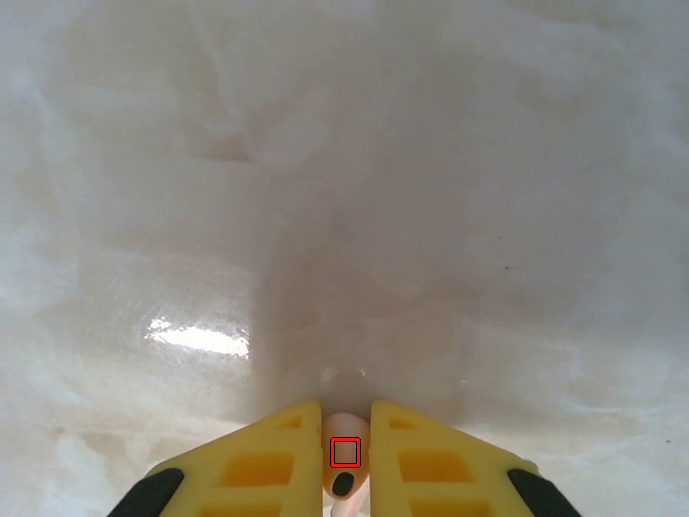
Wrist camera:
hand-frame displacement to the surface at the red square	left 0.001 meters, down 0.001 meters and back 0.007 meters
